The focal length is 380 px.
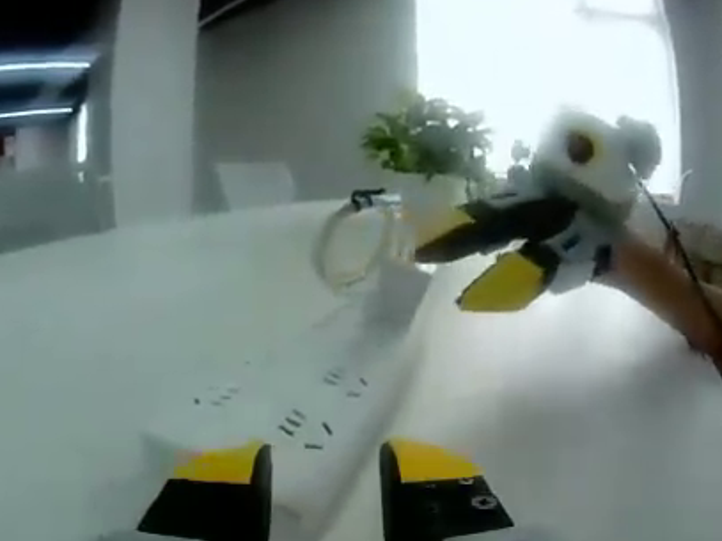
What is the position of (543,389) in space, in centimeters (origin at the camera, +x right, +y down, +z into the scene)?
(13.4, 8.4, 23.9)

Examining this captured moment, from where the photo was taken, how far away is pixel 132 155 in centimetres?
227.3

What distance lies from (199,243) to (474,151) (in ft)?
2.344

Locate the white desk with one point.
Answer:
(0, 410)

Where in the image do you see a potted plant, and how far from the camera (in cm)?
(430, 141), 89.0 cm

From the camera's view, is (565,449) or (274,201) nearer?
(565,449)

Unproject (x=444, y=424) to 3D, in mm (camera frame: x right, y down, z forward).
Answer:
(51, 90, 205)

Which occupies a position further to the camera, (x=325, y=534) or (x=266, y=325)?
(x=266, y=325)

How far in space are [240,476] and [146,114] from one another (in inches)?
116.46

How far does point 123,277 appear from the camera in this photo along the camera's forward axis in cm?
42.6

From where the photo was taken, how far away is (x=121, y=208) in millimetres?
2286

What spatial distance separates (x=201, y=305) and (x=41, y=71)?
436.5 cm

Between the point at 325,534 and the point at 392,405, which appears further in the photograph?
the point at 392,405

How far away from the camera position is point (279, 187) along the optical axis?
158.6 cm

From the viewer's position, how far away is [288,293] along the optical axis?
16.24 inches

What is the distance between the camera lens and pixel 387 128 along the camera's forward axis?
3.130ft

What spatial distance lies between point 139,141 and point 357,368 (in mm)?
2821

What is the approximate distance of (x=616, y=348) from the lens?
11.69 inches

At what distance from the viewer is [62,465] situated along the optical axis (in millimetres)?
127
